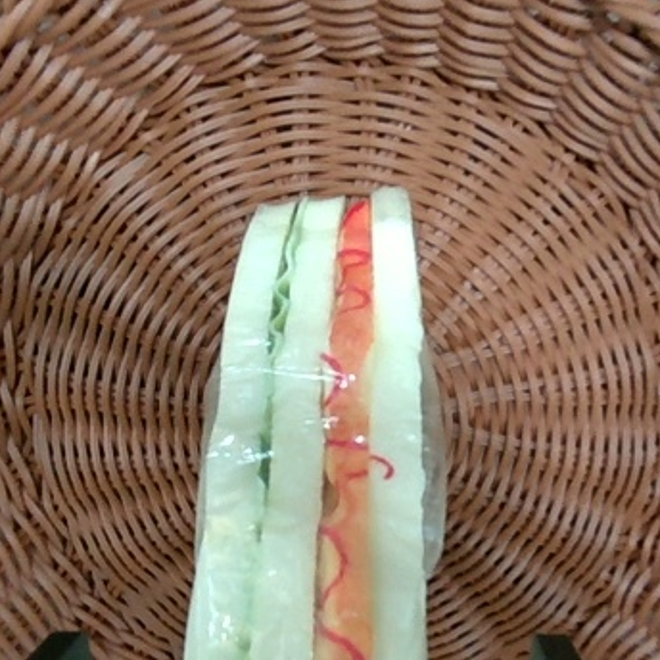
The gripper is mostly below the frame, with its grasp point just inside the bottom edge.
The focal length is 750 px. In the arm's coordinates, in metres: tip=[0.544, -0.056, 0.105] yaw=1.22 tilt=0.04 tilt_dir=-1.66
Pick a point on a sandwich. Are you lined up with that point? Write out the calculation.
Sandwich: at (309, 513)
Spot straight below the gripper: (316, 645)
Gap right in the image ≈ -0.001 m
Gap up in the image ≈ 0.029 m
Image right, in the arm's axes = (cos(yaw), sin(yaw)) = (cos(1.22), sin(1.22)) = (0.344, 0.939)
Image up, in the arm's axes = (-sin(yaw), cos(yaw)) = (-0.939, 0.344)
Move = gap right × image right + gap up × image up = -0.001 × (0.344, 0.939) + 0.029 × (-0.939, 0.344) = (-0.028, 0.009) m
New position = tip + move = (0.544, -0.056) + (-0.028, 0.009) = (0.516, -0.047) m
Length of the move = √((-0.028)² + 0.009²) = 0.029 m
Lined up (within 0.02 m)? 0.029 ≥ 0.02, so no
